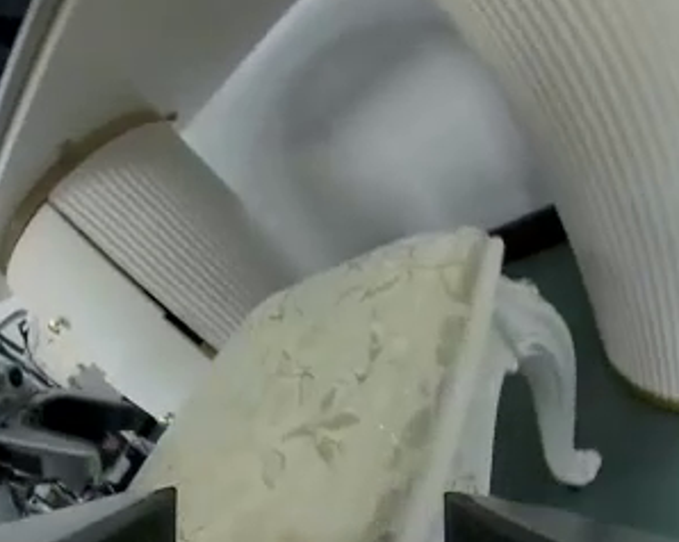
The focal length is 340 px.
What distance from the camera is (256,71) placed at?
72.9 cm

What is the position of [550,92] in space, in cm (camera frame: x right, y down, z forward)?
(17.7, -15.3, 26.3)

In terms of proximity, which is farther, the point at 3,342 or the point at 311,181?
the point at 3,342

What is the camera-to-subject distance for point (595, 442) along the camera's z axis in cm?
39.8

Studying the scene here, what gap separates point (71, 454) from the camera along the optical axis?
188mm

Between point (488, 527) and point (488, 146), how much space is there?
2.499ft

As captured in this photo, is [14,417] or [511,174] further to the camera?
[511,174]

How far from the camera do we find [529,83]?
27.7 cm

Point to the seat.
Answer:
(324, 420)

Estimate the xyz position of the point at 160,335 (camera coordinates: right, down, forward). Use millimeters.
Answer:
(-243, 84, 427)

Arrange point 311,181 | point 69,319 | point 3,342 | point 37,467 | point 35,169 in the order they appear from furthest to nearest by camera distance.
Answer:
point 3,342
point 311,181
point 69,319
point 35,169
point 37,467

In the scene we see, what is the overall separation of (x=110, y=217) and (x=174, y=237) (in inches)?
3.54

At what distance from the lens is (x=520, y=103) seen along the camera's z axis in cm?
31.3

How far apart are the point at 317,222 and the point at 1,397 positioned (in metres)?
0.780

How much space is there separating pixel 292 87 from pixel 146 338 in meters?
0.607

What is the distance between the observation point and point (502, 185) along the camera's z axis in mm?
731

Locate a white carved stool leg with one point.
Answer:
(559, 386)

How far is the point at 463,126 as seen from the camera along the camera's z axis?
0.689 meters

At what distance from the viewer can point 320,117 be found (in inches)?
29.79
